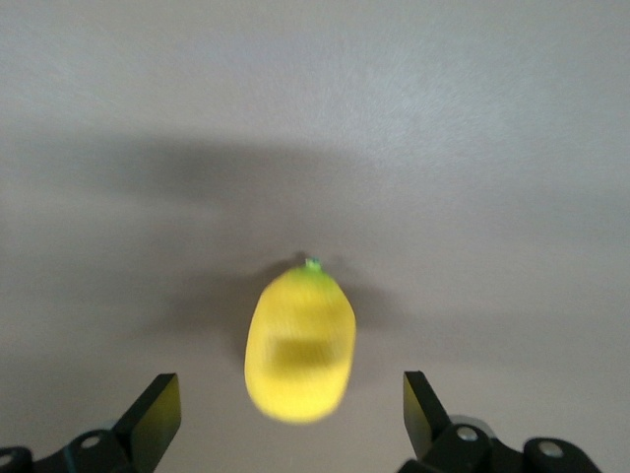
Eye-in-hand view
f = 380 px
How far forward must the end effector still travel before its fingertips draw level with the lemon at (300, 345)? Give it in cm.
Approx. 2.2 cm.
